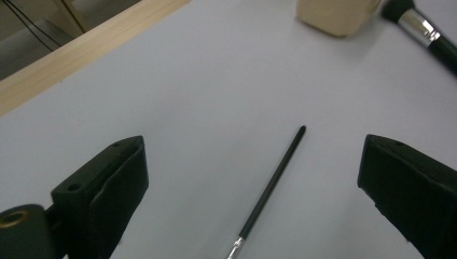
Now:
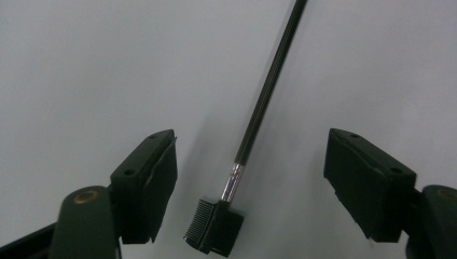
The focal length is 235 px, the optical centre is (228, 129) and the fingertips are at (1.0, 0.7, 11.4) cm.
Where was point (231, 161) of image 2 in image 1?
[235, 235]
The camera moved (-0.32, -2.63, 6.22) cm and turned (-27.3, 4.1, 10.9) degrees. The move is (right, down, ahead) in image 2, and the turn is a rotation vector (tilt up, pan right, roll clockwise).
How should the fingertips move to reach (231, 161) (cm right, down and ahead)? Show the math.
Match in image 1: (235, 235)
Lens distortion: small
With the camera's turn undone = (235, 235) rotated by (27.3, -4.1, -10.9) degrees = (226, 116)
Shift in y = 116 - 161 = -45 px
Pixels from centre = 116 - 129 = -13 px
Depth = (focal length * move down - pixels from centre * move ahead) / shift = (235 * (-2.63) - (-13) * 6.22) / (-45) = (-618.05 - (-80.86)) / (-45) = -537.19 / (-45) = 11.9 cm
Right of the camera = (x - centre x) * depth / focal length = (231 - 228) * 11.9 / 235 = 0.2 cm
Down from the camera = (y - centre y) * depth / focal length = (161 - 129) * 11.9 / 235 = 1.6 cm
Offset = (right, down, depth) - fingertips = (0.2, 1.6, 11.9) - (1.0, 0.7, 11.4) = (-0.8, 0.9, 0.5) cm
Between the fingers? yes
